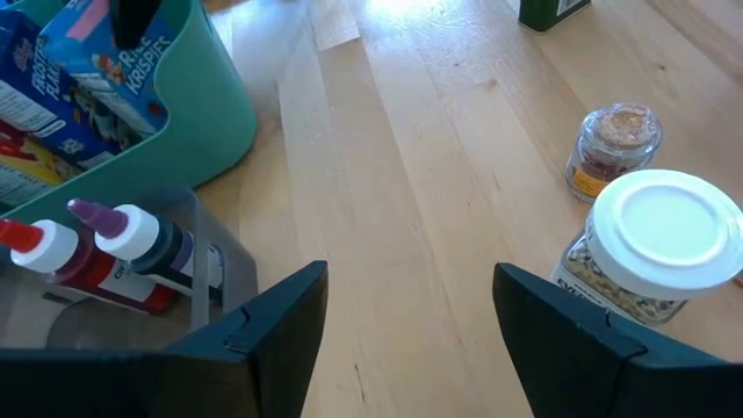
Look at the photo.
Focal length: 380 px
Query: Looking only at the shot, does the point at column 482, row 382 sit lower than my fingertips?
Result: Yes
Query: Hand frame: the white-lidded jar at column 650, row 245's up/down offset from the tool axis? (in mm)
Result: 4 mm up
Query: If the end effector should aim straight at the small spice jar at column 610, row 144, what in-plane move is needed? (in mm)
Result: 116 mm to the right; 21 mm up
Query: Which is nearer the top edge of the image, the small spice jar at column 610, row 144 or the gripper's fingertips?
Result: The small spice jar at column 610, row 144
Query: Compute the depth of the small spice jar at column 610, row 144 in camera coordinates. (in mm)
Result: Approximately 201 mm
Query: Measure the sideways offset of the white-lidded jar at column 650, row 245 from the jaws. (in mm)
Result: 80 mm to the right
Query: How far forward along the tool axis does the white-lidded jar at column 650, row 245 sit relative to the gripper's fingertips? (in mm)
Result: Approximately 15 mm
